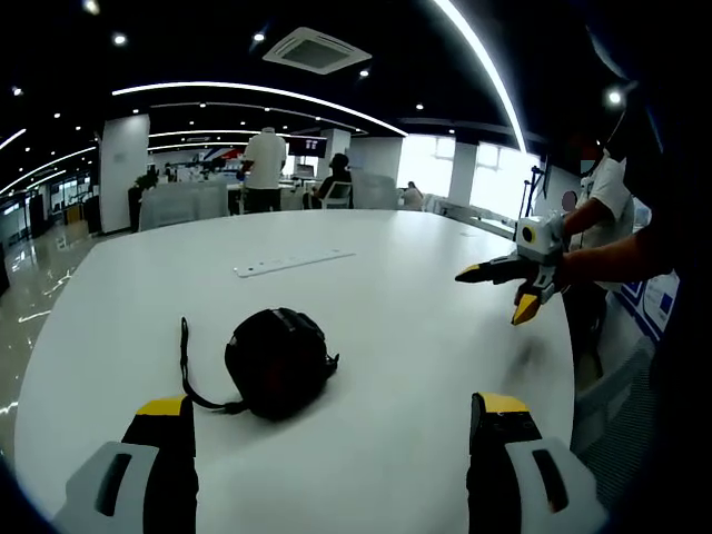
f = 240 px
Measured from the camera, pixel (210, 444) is 13.7 cm away.
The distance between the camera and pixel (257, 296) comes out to 35.8 cm.
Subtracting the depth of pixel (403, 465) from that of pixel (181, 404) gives -7.4 cm.
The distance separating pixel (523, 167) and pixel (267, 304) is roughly 637.6 cm.
